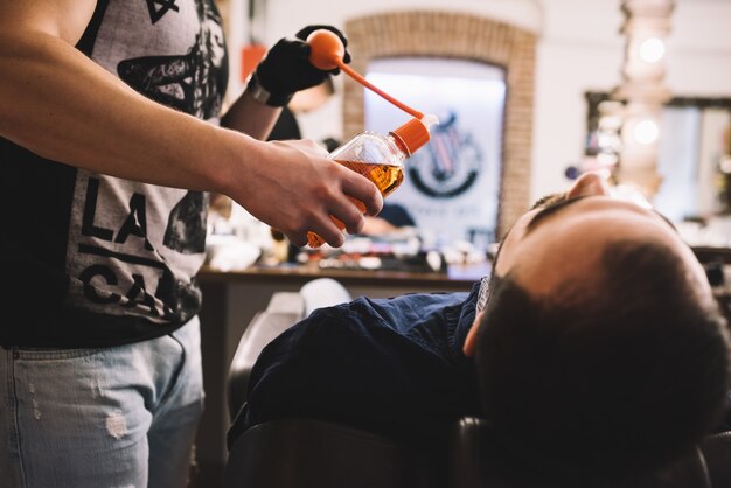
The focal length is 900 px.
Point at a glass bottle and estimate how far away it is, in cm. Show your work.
Pixel: (380, 159)
Edges: (307, 232), (433, 116)
Size in pixels = √((433 - 307)² + (232 - 116)²) = 171 px
Real size ≈ 17.4 cm
Distance = focal length · real size / size in pixels = 900 · 17.4 / 171 = 91.6 cm
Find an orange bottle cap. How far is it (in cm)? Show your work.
Pixel: (412, 134)
Edges: (396, 138), (427, 130)
Size in pixels = √((427 - 396)² + (138 - 130)²) = 32 px
Real size ≈ 3.3 cm
Distance = focal length · real size / size in pixels = 900 · 3.3 / 32 = 92.8 cm
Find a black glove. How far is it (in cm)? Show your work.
Pixel: (290, 69)
Edges: (253, 95), (342, 33)
Size in pixels = √((342 - 253)² + (95 - 33)²) = 108 px
Real size ≈ 13.2 cm
Distance = focal length · real size / size in pixels = 900 · 13.2 / 108 = 110.0 cm
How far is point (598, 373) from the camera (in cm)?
67.5
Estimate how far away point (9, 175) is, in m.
0.887
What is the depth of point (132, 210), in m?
0.942
